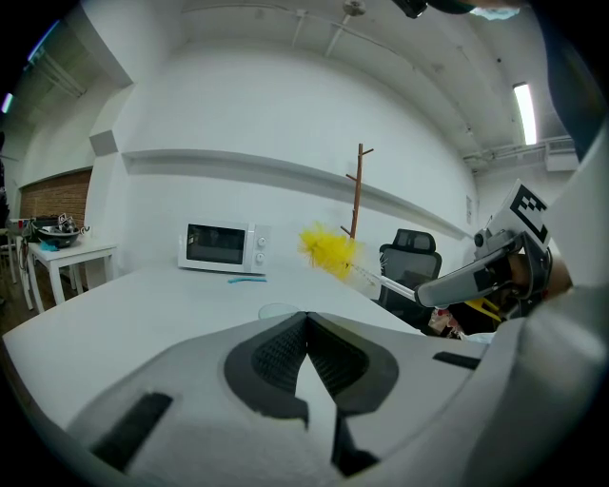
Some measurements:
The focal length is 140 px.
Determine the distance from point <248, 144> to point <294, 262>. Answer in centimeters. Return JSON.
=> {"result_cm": 91.0}
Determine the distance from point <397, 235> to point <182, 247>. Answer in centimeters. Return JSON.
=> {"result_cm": 133.2}
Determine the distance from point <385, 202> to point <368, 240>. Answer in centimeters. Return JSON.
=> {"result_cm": 44.4}
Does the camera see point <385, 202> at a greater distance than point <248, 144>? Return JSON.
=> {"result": true}
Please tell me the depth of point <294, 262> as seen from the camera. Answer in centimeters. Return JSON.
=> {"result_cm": 108.8}
